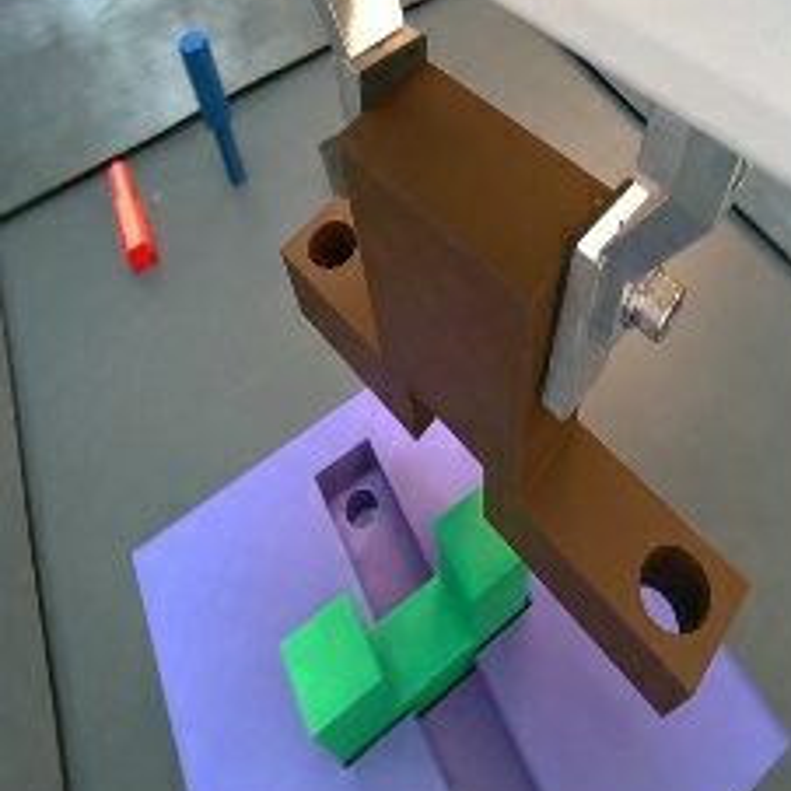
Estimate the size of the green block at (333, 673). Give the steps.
True span ≈ 5.6 cm
Edges: (311, 616), (363, 746)
Span in pixels = √((363 - 311)² + (746 - 616)²) = 140 px
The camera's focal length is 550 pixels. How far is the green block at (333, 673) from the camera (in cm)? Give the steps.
Depth = focal length × true span / span in pixels = 550 × 5.6 / 140 = 22.0 cm
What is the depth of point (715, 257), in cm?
42.2
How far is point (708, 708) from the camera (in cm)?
24.2
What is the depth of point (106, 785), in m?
0.295
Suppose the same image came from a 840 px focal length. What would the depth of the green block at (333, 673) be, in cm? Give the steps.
Depth = focal length × true span / span in pixels = 840 × 5.6 / 140 = 33.6 cm
